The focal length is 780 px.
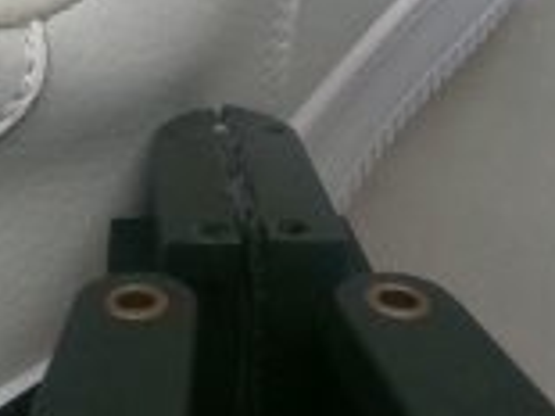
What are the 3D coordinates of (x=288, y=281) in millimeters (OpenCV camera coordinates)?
(1, 7, 80)

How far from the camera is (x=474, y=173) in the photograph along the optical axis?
7.20 inches

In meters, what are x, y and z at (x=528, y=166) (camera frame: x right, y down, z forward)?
(0.054, -0.010, 0.183)

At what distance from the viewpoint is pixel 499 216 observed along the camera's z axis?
17.6 cm

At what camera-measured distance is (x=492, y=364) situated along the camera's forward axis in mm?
68

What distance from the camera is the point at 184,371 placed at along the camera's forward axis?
0.209ft

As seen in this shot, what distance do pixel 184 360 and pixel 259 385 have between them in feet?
0.065

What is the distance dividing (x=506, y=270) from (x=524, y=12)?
8.1 centimetres

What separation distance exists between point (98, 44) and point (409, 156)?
0.112 metres

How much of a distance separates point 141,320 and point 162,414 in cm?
1.1

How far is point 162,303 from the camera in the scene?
7.2 centimetres

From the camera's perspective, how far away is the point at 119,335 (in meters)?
0.067

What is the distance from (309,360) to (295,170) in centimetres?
2.2

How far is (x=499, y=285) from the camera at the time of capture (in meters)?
0.166

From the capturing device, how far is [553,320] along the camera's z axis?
162 millimetres

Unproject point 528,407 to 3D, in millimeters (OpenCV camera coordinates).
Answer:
(18, 15, 64)

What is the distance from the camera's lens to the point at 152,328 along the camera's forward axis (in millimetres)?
68
